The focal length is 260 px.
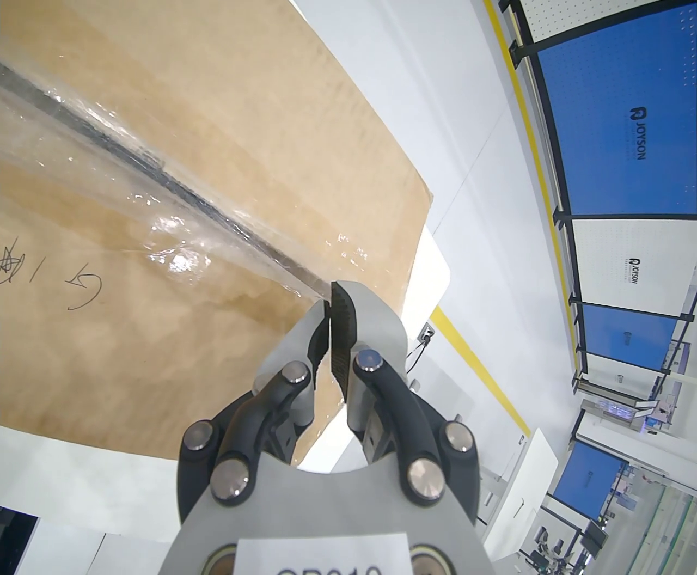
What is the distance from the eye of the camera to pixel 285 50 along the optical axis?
0.13 m

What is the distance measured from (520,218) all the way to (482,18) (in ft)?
4.30

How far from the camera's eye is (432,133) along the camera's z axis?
4.036 ft

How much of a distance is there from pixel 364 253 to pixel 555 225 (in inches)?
125.14

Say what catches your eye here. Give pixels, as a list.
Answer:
- clear tape (179, 191)

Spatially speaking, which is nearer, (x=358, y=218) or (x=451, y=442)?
(x=451, y=442)

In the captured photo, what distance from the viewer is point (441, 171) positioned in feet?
4.25

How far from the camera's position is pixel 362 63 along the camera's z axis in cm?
91.6

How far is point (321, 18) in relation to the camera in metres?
0.79

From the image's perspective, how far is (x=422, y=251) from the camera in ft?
1.52

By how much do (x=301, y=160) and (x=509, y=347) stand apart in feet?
8.20

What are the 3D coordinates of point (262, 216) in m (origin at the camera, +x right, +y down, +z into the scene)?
(-0.041, -0.036, 0.135)

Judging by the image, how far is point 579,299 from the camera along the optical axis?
312.1cm

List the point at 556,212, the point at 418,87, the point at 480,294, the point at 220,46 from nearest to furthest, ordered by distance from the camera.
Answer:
the point at 220,46
the point at 418,87
the point at 480,294
the point at 556,212

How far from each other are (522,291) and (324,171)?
2.52 m

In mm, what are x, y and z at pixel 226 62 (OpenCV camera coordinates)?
(-53, -104, 114)

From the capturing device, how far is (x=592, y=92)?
1.52 metres

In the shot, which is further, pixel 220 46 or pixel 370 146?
pixel 370 146
